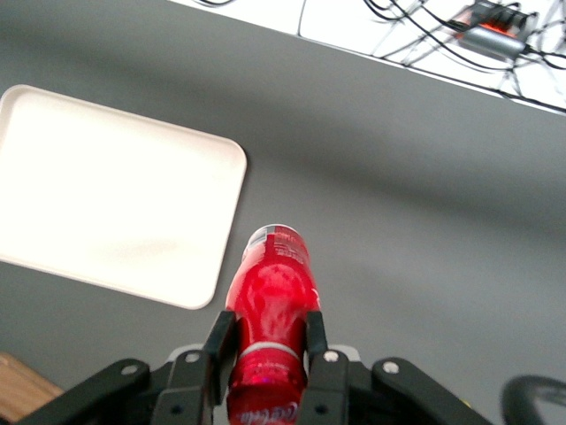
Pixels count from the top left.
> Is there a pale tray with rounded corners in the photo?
Yes, there is.
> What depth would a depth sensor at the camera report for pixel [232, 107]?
52.8 cm
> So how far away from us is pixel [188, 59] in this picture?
52.3 cm
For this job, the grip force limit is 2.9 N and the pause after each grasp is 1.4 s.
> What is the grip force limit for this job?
2.9 N
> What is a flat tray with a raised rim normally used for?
Holding or carrying items.
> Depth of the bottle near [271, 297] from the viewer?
15.9 cm
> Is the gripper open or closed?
The gripper is closed around a red object.
